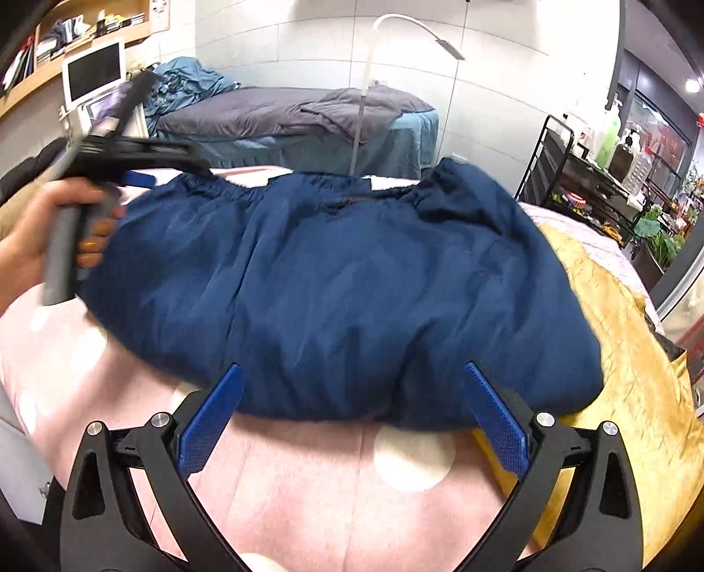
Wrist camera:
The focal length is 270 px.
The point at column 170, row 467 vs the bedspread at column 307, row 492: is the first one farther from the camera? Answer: Nope
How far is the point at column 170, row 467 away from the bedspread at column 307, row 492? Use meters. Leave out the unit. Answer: 0.18
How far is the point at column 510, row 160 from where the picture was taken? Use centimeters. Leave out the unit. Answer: 112
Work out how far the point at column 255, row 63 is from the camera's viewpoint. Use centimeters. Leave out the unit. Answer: 142
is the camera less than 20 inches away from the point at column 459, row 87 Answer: Nope
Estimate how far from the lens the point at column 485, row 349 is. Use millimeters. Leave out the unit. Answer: 150
